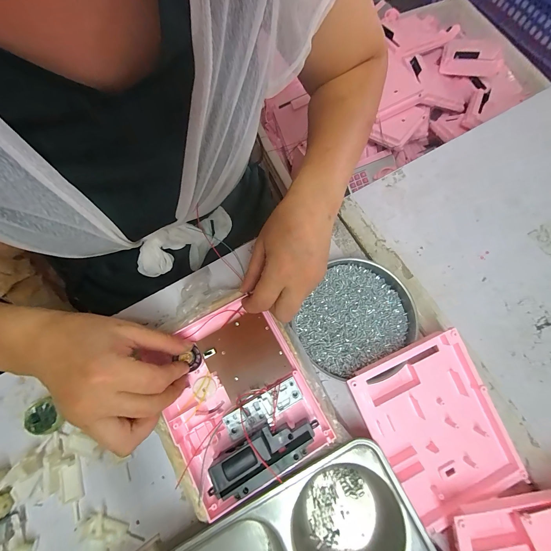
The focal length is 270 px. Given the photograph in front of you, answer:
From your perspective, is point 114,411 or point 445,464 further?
point 445,464

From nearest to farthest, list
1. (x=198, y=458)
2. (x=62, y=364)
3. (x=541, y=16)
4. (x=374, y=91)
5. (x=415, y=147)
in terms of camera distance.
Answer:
(x=62, y=364), (x=198, y=458), (x=374, y=91), (x=415, y=147), (x=541, y=16)

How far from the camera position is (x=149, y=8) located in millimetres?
154

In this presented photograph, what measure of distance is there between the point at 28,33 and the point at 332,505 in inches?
16.52

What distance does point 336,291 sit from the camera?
0.324 m

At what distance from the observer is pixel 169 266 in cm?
35.4

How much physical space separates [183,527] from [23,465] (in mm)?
163

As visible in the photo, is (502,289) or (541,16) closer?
(502,289)

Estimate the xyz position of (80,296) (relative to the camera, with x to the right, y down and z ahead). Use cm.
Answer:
(-28.0, 3.0, 38.6)

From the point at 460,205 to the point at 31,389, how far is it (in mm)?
568

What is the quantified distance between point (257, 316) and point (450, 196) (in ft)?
1.019

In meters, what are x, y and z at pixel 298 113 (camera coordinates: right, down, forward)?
(0.059, -0.426, 0.710)

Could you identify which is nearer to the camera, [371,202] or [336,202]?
[336,202]

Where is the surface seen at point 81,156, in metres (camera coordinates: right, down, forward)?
(-0.142, -0.087, 0.196)

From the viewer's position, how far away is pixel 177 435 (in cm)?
25.1

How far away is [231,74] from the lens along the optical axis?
8.28 inches

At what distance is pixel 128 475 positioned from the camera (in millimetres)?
274

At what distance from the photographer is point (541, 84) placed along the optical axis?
74.2 cm

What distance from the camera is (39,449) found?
0.899 ft

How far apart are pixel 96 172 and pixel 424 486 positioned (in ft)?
1.351

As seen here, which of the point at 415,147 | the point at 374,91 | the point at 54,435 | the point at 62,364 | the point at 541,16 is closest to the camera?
the point at 62,364

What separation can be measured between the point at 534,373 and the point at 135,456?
0.440m

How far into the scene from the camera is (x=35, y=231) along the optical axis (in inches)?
8.59
